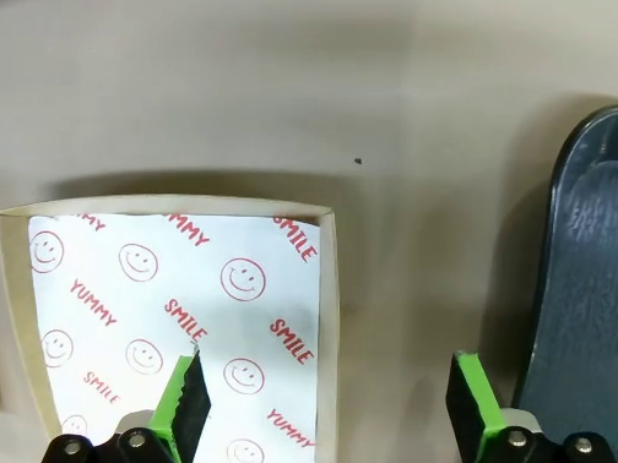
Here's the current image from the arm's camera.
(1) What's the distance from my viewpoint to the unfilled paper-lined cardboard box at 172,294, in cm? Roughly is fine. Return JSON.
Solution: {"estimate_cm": 17}
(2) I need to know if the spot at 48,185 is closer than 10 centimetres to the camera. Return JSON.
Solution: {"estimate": false}
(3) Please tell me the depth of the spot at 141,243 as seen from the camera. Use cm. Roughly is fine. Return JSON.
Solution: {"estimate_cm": 17}
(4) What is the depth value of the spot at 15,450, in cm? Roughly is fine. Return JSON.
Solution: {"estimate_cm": 22}
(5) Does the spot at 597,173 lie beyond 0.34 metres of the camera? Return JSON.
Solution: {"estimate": false}
